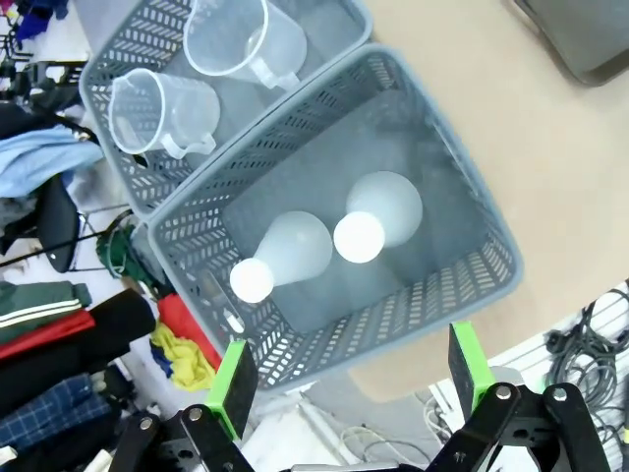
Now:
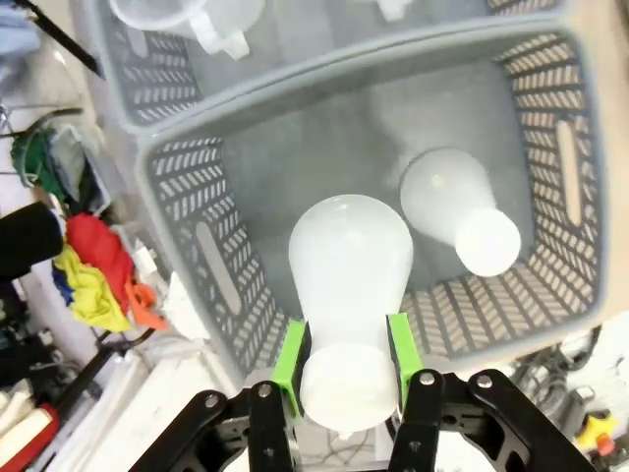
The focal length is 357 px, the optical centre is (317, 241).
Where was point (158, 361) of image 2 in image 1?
[261, 419]
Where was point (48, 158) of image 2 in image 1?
[131, 251]
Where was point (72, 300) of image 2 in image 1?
[171, 371]
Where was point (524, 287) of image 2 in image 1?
[468, 272]
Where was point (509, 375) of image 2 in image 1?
[547, 368]
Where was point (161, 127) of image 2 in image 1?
[156, 212]
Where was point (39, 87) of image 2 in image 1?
[112, 190]
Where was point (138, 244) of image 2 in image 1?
[224, 314]
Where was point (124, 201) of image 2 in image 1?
hidden
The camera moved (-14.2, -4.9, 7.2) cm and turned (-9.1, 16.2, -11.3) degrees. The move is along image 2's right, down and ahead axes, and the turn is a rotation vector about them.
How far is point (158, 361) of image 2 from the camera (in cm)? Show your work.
Match in image 1: (261, 419)
Lens distortion: too large to triangulate
Depth ~ 158.8 cm
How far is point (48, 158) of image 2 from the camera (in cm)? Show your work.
Match in image 1: (131, 251)
Lens distortion: too large to triangulate
Depth ~ 115.0 cm
